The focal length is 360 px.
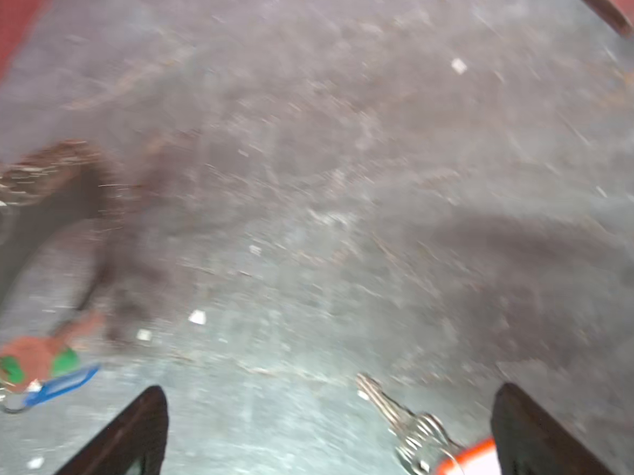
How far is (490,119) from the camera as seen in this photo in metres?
0.213

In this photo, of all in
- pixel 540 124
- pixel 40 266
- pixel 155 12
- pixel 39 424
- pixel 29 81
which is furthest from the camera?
pixel 29 81

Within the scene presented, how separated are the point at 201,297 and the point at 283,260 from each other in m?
0.068

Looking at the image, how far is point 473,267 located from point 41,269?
377 millimetres

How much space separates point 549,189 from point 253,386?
19.9 cm

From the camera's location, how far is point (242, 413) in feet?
0.750

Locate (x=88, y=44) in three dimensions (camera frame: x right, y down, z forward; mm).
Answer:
(-295, -235, 456)

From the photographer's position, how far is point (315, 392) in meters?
0.214

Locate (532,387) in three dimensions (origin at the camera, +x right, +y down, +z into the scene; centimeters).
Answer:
(10.0, 6.4, 17.3)

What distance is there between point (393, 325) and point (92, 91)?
41.9 cm

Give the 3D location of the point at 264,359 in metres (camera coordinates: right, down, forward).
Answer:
(-0.032, 0.069, 0.233)

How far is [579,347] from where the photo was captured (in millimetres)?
169

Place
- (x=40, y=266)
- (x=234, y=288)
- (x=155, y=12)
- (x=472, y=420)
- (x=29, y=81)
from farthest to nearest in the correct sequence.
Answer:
1. (x=29, y=81)
2. (x=155, y=12)
3. (x=40, y=266)
4. (x=234, y=288)
5. (x=472, y=420)

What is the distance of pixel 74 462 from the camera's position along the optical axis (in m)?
0.075

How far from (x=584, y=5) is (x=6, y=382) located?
37.6 cm

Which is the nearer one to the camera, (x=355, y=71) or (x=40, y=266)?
(x=355, y=71)

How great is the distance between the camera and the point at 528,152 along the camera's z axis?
0.200 m

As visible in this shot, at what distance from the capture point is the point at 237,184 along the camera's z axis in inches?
11.11

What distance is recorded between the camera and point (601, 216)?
178 mm

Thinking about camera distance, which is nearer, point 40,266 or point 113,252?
point 113,252

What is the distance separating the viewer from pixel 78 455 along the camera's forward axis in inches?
3.04

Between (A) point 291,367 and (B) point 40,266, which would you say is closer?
(A) point 291,367

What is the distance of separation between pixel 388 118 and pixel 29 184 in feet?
0.728
